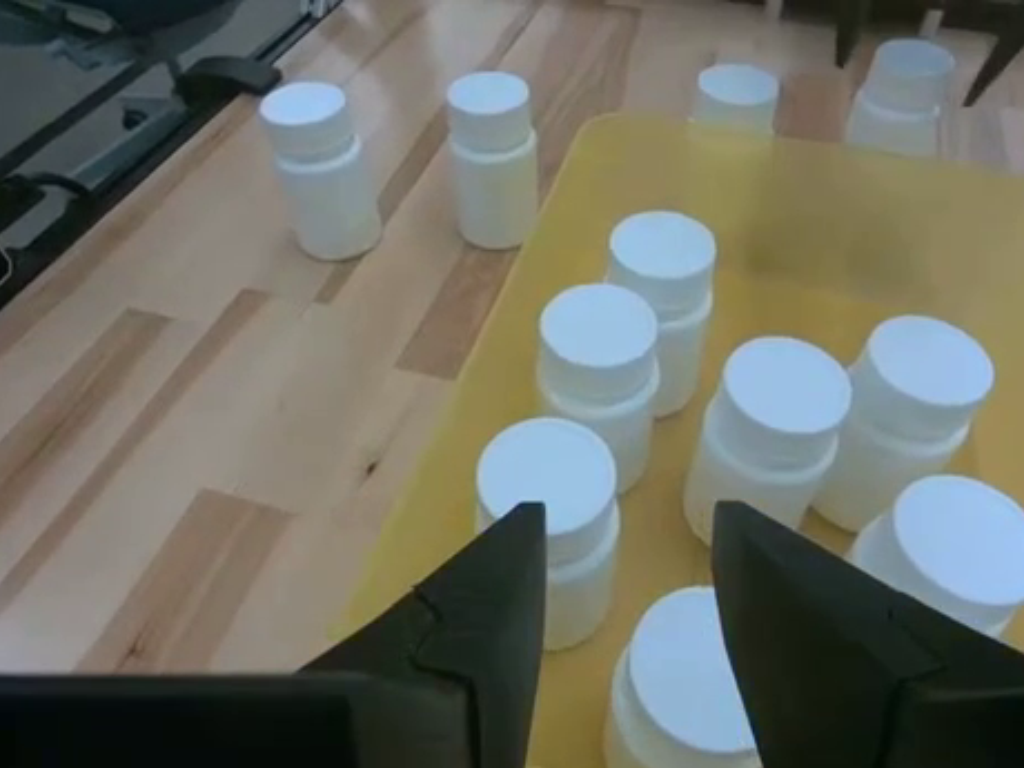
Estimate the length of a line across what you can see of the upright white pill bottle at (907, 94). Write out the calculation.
Actual span ≈ 3.8 cm
Edges: (861, 85), (944, 103)
Span in the image = √((944 - 861)² + (103 - 85)²) = 85 px
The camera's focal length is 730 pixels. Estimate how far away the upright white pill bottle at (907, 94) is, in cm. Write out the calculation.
Distance = focal length · actual span / span in the image = 730 · 3.8 / 85 = 32.6 cm
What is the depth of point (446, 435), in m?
0.201
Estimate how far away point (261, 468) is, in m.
0.269
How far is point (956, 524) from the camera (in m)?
0.174
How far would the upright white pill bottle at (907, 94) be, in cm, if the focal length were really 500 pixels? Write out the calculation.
Distance = focal length · actual span / span in the image = 500 · 3.8 / 85 = 22.4 cm
